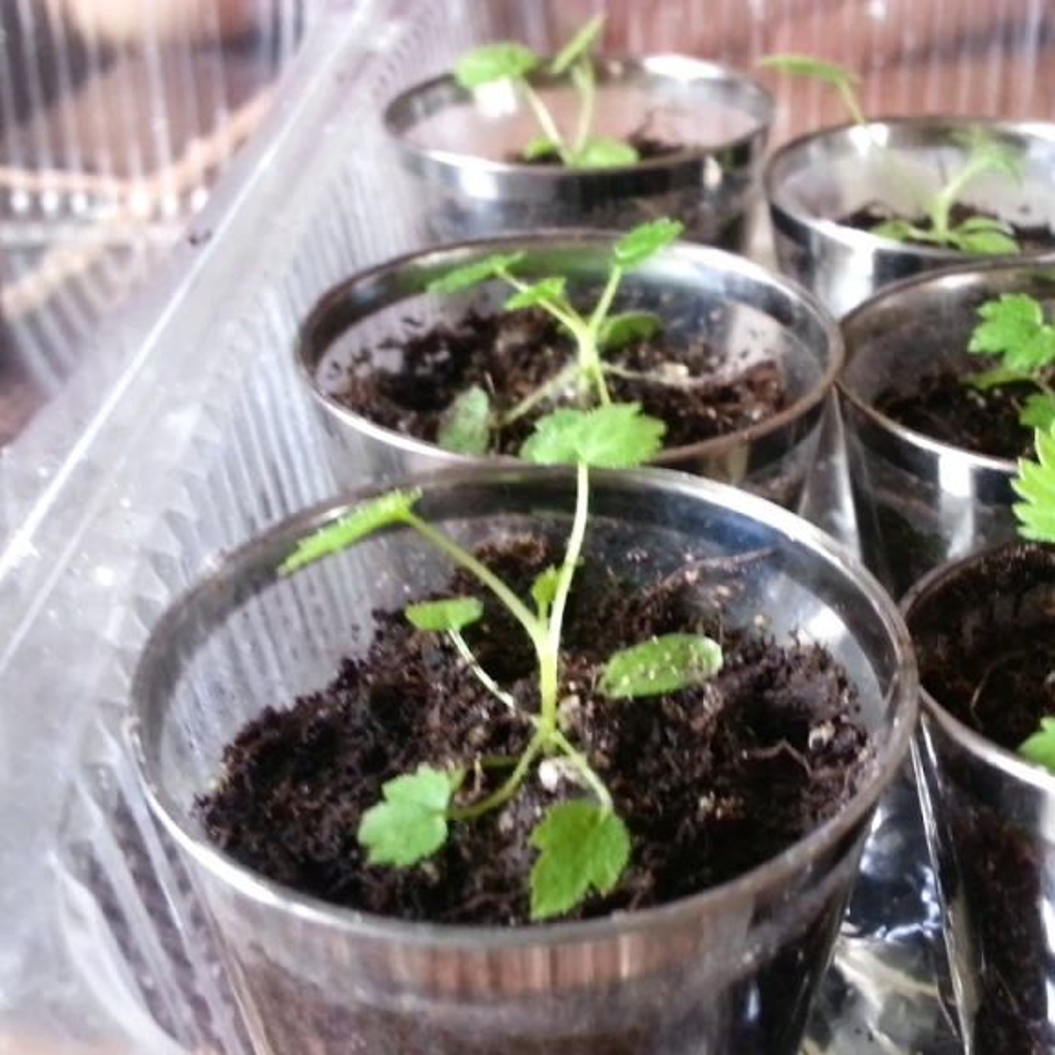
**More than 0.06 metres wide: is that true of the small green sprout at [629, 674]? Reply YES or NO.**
NO

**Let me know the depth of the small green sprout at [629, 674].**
236 millimetres

